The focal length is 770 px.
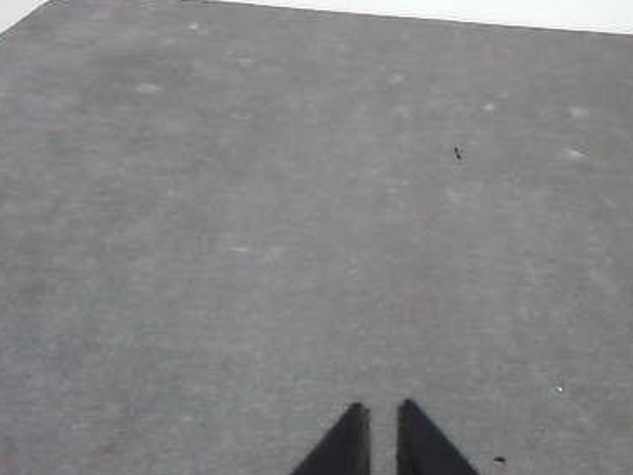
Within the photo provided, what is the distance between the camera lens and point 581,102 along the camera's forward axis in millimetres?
555

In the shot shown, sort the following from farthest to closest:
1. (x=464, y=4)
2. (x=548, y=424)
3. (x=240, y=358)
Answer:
(x=464, y=4)
(x=240, y=358)
(x=548, y=424)

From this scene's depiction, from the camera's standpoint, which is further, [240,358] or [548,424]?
[240,358]

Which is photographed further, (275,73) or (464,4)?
(464,4)

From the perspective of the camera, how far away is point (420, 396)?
11.60 inches

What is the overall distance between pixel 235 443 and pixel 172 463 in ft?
0.072

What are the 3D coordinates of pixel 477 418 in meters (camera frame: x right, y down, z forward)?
(0.061, 0.068, 0.285)

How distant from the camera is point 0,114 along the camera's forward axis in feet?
1.630

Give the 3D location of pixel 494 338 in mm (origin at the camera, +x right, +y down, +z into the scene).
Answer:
(76, 44, 326)

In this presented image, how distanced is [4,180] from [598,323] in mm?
311

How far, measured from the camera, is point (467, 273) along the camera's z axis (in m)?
0.365

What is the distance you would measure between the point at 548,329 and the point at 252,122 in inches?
9.89

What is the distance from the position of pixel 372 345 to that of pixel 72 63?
14.47 inches

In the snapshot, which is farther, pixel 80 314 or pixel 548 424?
pixel 80 314

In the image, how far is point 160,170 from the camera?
44.3 cm

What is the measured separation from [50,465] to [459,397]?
0.480 feet

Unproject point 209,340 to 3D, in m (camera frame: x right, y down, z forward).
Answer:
(-0.044, 0.042, 0.321)

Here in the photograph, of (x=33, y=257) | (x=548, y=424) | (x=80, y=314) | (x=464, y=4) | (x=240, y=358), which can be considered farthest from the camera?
(x=464, y=4)

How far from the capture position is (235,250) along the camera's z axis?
37.7 centimetres

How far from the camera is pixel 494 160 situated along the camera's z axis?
470 mm

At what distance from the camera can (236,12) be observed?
2.296 ft

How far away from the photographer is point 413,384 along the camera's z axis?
0.985 feet

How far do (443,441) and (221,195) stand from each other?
0.327 m
